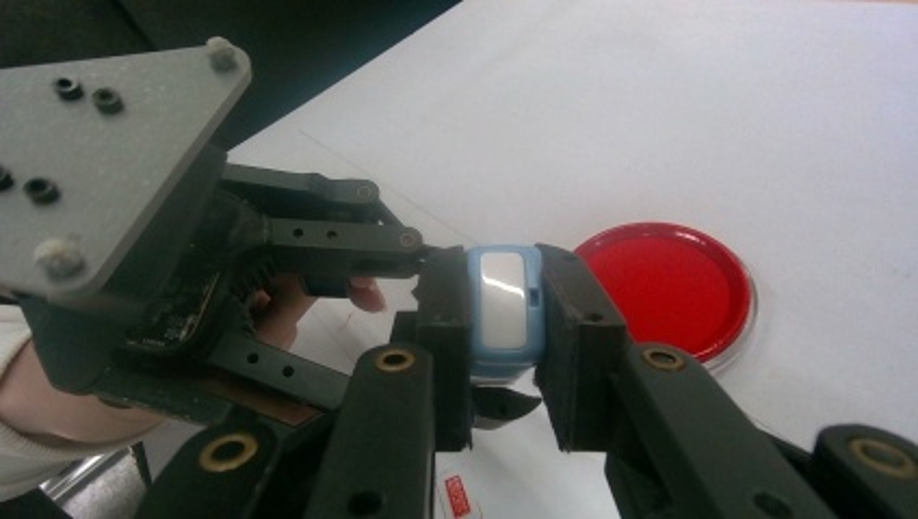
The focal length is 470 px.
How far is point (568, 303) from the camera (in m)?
0.08
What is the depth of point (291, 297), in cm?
17.6
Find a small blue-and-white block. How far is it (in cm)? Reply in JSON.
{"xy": [499, 310], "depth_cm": 9.0}
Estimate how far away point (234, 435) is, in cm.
5.9
